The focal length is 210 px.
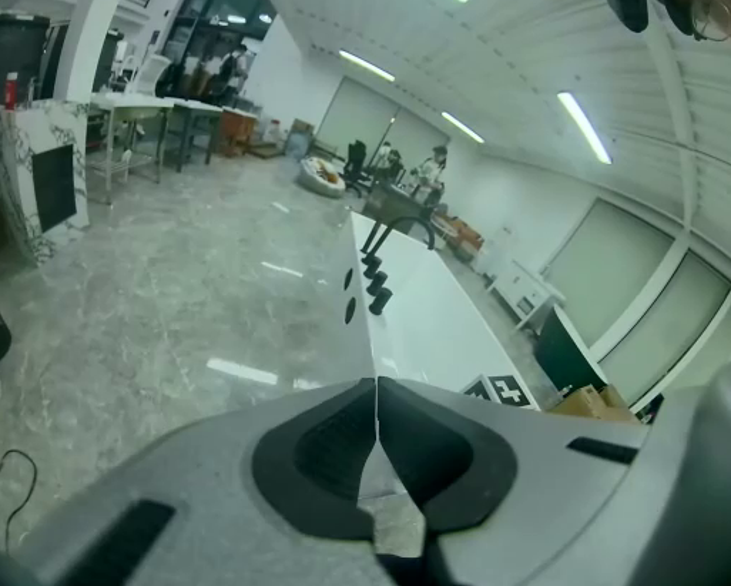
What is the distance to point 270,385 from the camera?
2.901ft

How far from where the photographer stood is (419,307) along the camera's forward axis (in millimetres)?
1516

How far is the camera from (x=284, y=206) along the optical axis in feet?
7.61

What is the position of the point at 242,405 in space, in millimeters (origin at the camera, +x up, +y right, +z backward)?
(-461, -490, -763)

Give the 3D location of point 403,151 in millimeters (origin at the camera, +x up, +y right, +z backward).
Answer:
(3853, 1053, -5129)

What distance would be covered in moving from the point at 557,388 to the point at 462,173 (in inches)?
222.16

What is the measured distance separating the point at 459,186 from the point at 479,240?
2100 millimetres

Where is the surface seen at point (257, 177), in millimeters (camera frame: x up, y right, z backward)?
(1634, -1571, -2654)

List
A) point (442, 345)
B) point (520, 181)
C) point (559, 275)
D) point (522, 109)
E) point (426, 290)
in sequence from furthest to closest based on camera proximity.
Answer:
1. point (520, 181)
2. point (559, 275)
3. point (522, 109)
4. point (426, 290)
5. point (442, 345)

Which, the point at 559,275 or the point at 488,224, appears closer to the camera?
the point at 559,275

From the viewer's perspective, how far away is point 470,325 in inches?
43.13

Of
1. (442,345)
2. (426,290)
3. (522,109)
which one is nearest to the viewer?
(442,345)

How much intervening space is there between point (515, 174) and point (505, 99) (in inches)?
83.15

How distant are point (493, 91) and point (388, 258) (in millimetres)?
3453

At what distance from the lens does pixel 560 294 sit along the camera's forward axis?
2613mm

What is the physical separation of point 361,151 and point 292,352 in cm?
422.2

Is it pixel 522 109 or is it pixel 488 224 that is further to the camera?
pixel 488 224

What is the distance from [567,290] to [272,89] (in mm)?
7639

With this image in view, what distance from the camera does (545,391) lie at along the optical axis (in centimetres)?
192.9

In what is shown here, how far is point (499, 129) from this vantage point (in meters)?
3.23

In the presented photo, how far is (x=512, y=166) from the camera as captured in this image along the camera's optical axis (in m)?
3.96

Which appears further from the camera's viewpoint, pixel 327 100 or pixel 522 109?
pixel 327 100

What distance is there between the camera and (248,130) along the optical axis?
292.0 cm
